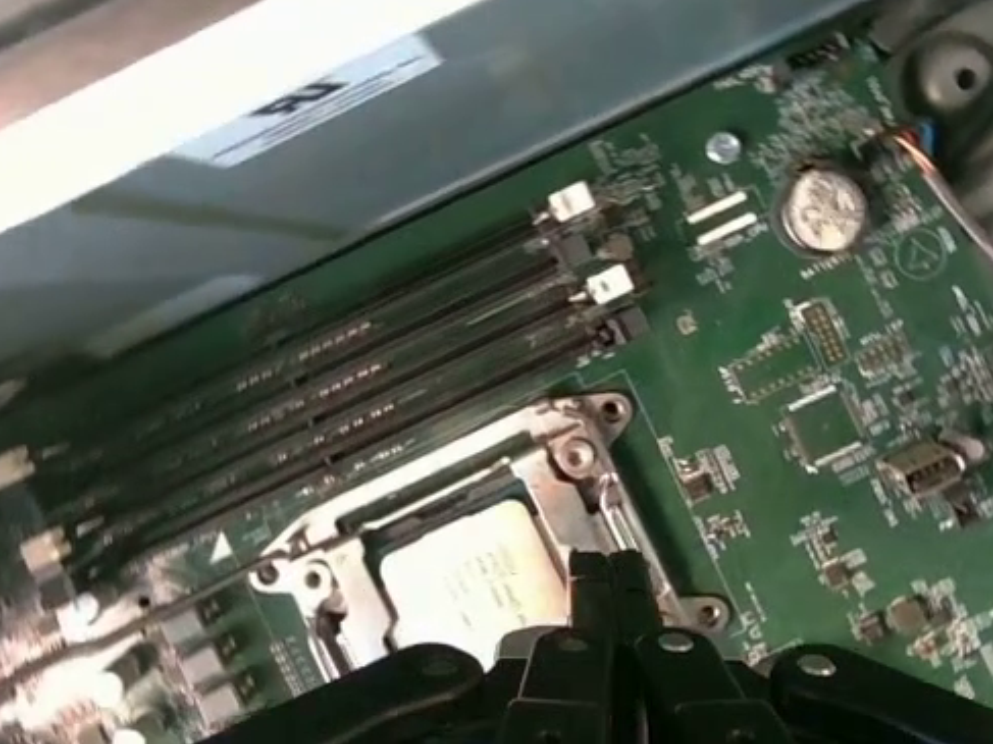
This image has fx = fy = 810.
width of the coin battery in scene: 2.2 centimetres.
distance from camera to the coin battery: 19.3 centimetres.
